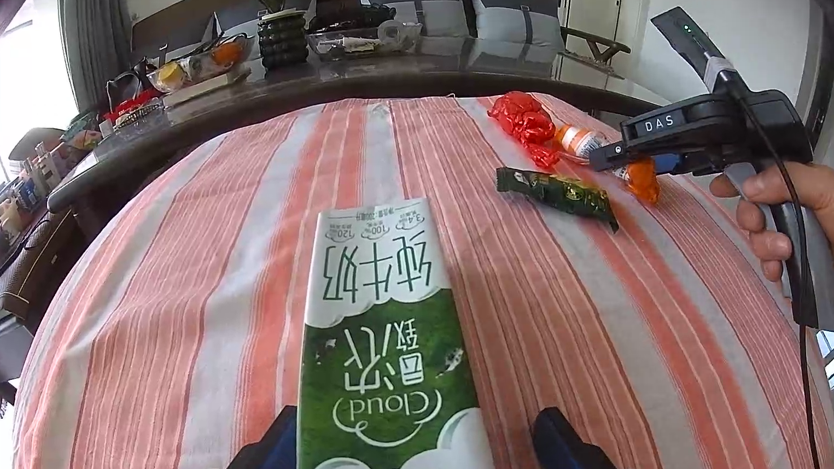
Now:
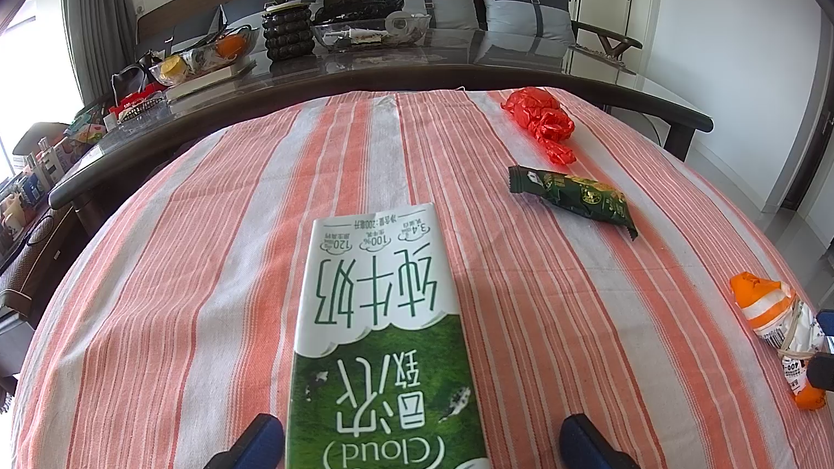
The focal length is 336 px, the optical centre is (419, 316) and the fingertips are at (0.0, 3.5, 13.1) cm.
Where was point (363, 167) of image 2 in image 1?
[360, 169]
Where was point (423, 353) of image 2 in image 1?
[421, 320]
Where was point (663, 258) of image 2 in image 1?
[643, 248]
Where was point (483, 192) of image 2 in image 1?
[472, 190]
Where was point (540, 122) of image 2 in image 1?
[523, 127]
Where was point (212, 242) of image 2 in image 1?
[217, 239]
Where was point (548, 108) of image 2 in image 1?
[529, 112]
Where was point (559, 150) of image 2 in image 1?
[542, 153]
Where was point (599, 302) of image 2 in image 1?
[580, 285]
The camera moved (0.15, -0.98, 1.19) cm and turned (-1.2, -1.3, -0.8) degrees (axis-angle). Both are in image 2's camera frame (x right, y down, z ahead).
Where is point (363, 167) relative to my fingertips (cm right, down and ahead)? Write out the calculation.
Match in image 1: (360, 169)
Lens distortion: small
Without the rotation = (360, 169) rotated by (1.2, 1.3, 0.8) degrees = (369, 160)
Shift in y = 160 − 167 = -7 px, too small to triangulate
Estimated depth ≈ 21.1 cm
Right of the camera ≈ -3.8 cm
Down from the camera ≈ -10.2 cm
Offset = (right, down, depth) − fingertips = (-3.8, -10.2, 21.1) − (0.0, 3.5, 13.1) = (-3.8, -13.7, 8.0) cm
Between the fingers? no
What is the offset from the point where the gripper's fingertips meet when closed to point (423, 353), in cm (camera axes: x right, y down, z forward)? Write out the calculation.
Match in image 1: (421, 320)
Lens distortion: small
Without the rotation = (421, 320) rotated by (1.2, 1.3, 0.8) degrees = (429, 313)
Shift in y = 313 − 353 = -40 px
Pixels from centre = 313 − 316 = -3 px
Depth = (focal length × move down − pixels from centre × move ahead) / shift = (336 × (-0.98) − (-3) × 1.19) / (-40) = (-329.28 − (-3.57)) / (-40) = -325.71 / (-40) = 8.1 cm
Right of the camera = (x − centre x) × depth / focal length = (423 − 419) × 8.1 / 336 = 0.1 cm
Down from the camera = (y − centre y) × depth / focal length = (353 − 316) × 8.1 / 336 = 0.9 cm
Offset = (right, down, depth) − fingertips = (0.1, 0.9, 8.1) − (0.0, 3.5, 13.1) = (0.1, -2.6, -5.0) cm
Between the fingers? no
